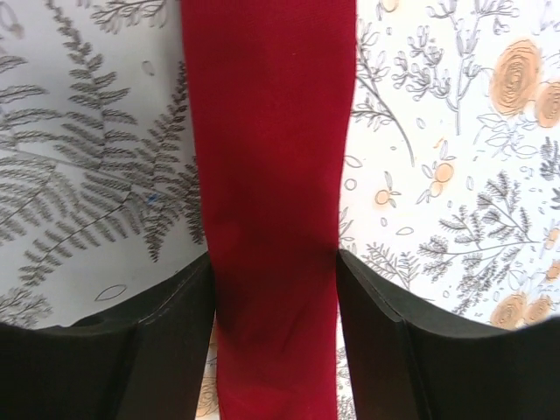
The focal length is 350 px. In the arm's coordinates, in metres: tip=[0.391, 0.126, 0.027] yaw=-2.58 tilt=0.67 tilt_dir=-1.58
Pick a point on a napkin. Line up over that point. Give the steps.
Napkin: at (272, 167)
Spot straight below the gripper: (277, 258)
Gap right in the picture ≈ -0.004 m
Gap up in the picture ≈ 0.040 m
Picture right, in the arm's axes = (cos(yaw), sin(yaw)) = (cos(-2.58), sin(-2.58)) = (-0.846, -0.533)
Picture up, in the arm's axes = (-sin(yaw), cos(yaw)) = (0.533, -0.846)
Move = gap right × picture right + gap up × picture up = -0.004 × (-0.846, -0.533) + 0.040 × (0.533, -0.846) = (0.025, -0.032) m
Target = tip + move = (0.391, 0.126) + (0.025, -0.032) = (0.416, 0.094) m
Distance to move = √(0.025² + (-0.032)²) = 0.041 m
Lined up to begin with (within 0.02 m)? 0.041 ≥ 0.02, so no
